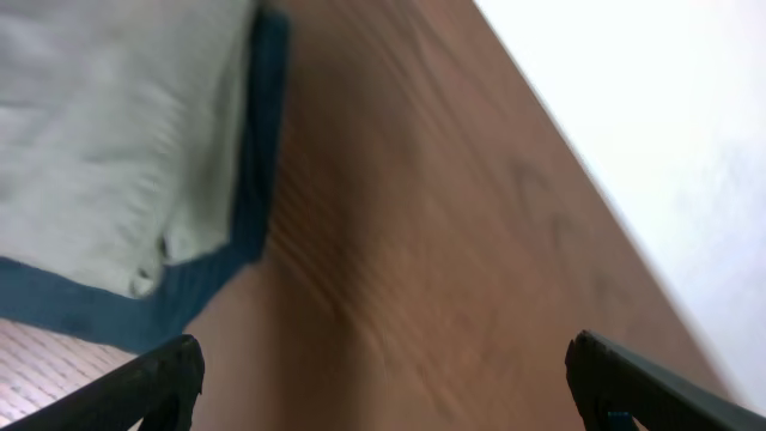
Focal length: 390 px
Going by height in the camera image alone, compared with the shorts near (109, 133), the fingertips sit lower.
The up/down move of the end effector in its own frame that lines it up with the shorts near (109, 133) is 2.5 centimetres up.
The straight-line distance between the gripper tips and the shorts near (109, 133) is 18.3 centimetres.
